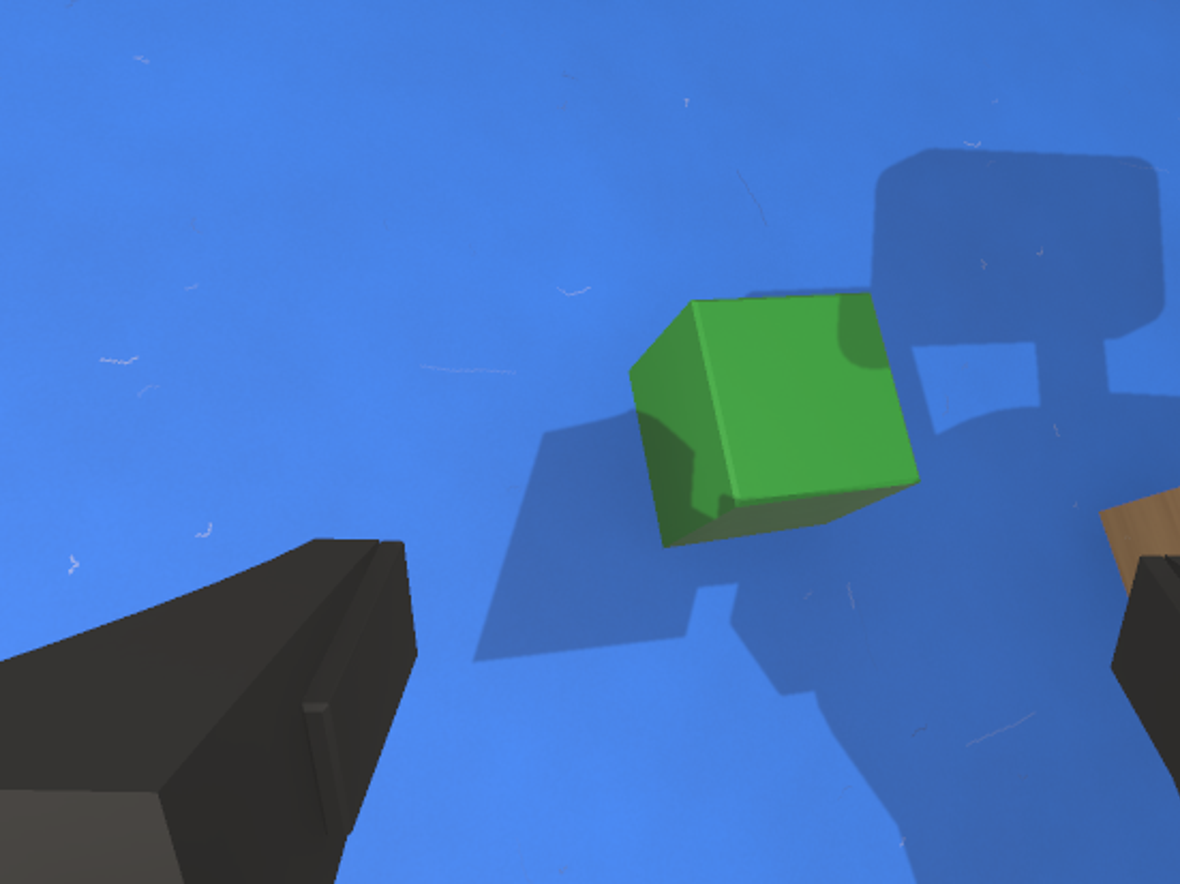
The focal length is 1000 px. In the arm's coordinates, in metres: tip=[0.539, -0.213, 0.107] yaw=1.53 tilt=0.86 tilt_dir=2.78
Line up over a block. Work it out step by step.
Block: at (769, 416)
Spot straight below the gripper: (568, 669)
Error right in the image: about 0.023 m
Error up in the image: about 0.041 m
Image right, in the arm's axes = (cos(yaw), sin(yaw)) = (cos(1.53), sin(1.53)) = (0.041, 0.999)
Image up, in the arm's axes = (-sin(yaw), cos(yaw)) = (-0.999, 0.041)
Move = error right * image right + error up * image up = 0.023 * (0.041, 0.999) + 0.041 * (-0.999, 0.041) = (-0.040, 0.025) m
Goal = tip + move = (0.539, -0.213) + (-0.040, 0.025) = (0.499, -0.188) m
Length of the move = sqrt((-0.040)^2 + 0.025^2) = 0.047 m
Lined up before the move (within 0.02 m)? 0.047 >= 0.02, so no
